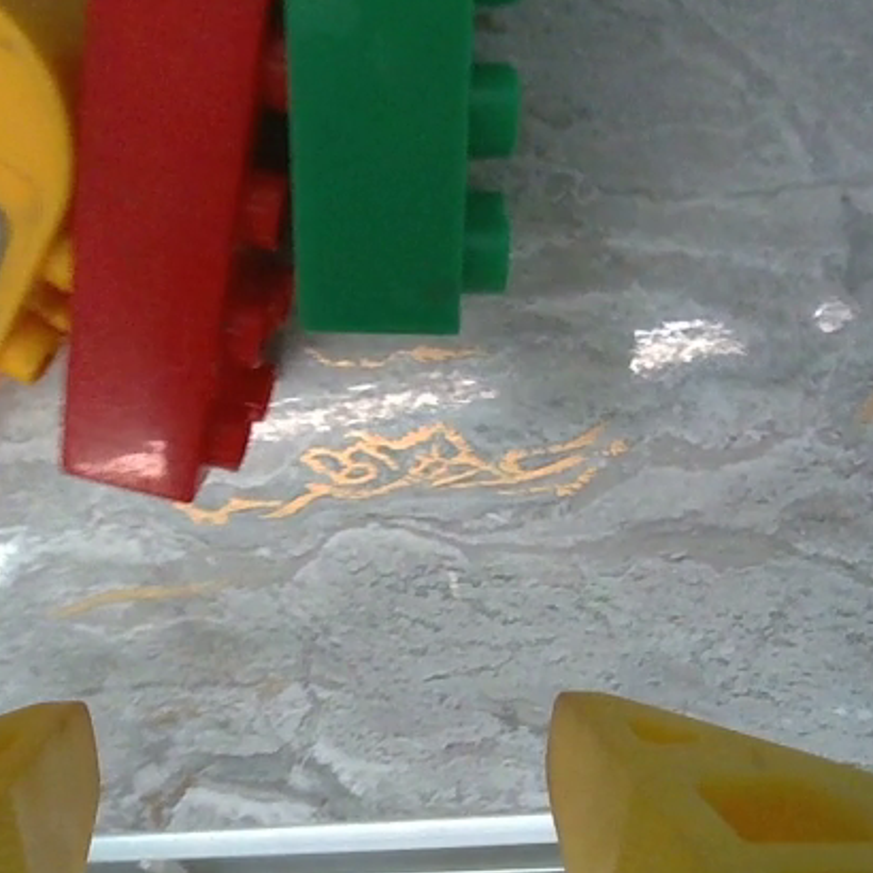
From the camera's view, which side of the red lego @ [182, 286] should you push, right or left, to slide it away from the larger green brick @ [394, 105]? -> right
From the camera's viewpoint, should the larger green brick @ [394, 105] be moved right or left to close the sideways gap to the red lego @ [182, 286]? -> left
